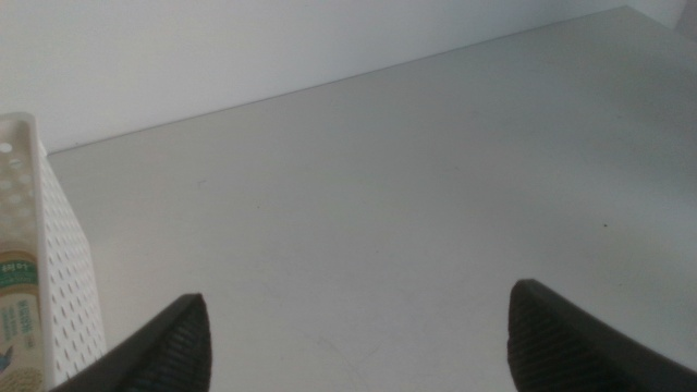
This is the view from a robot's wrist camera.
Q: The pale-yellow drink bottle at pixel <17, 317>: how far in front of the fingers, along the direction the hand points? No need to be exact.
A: Roughly 20 centimetres.
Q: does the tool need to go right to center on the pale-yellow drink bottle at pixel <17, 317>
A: No.
